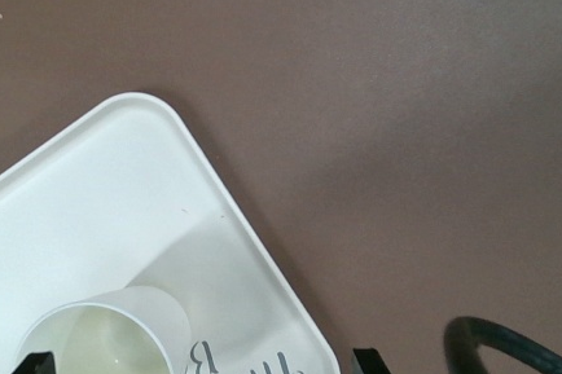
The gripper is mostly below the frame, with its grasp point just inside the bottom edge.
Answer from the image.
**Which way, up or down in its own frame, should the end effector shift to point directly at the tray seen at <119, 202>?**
up

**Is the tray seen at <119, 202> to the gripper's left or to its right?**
left

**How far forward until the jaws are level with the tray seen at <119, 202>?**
approximately 5.5 inches

